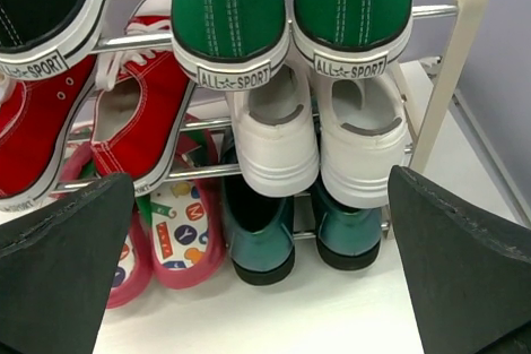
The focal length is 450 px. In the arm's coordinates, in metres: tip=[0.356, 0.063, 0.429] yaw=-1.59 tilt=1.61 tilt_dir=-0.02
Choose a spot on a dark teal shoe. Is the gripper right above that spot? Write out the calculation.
Dark teal shoe: pixel (346, 231)
Going straight down, the gripper lands: below the picture
Error right in the picture ≈ 0.052 m
Error up in the picture ≈ 0.133 m
Picture right, in the arm's axes = (cos(yaw), sin(yaw)) = (cos(-1.59), sin(-1.59)) = (-0.019, -1.000)
Picture up, in the arm's axes = (-sin(yaw), cos(yaw)) = (1.000, -0.019)
Move = error right × picture right + error up × picture up = 0.052 × (-0.019, -1.000) + 0.133 × (1.000, -0.019) = (0.132, -0.055) m
Goal = tip + move = (0.356, 0.063) + (0.132, -0.055) = (0.488, 0.008) m
Length of the move = √(0.132² + (-0.055)²) = 0.143 m
Lined up (within 0.02 m)? 0.143 ≥ 0.02, so no
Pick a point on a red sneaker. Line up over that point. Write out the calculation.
Red sneaker: pixel (17, 163)
Going straight down, the gripper lands: below the picture
Error right in the picture ≈ -0.221 m
Error up in the picture ≈ 0.135 m
Picture right, in the arm's axes = (cos(yaw), sin(yaw)) = (cos(-1.59), sin(-1.59)) = (-0.019, -1.000)
Picture up, in the arm's axes = (-sin(yaw), cos(yaw)) = (1.000, -0.019)
Move = error right × picture right + error up × picture up = -0.221 × (-0.019, -1.000) + 0.135 × (1.000, -0.019) = (0.139, 0.218) m
Goal = tip + move = (0.356, 0.063) + (0.139, 0.218) = (0.495, 0.281) m
Length of the move = √(0.139² + 0.218²) = 0.259 m
Lined up before the move (within 0.02 m)? 0.259 ≥ 0.02, so no
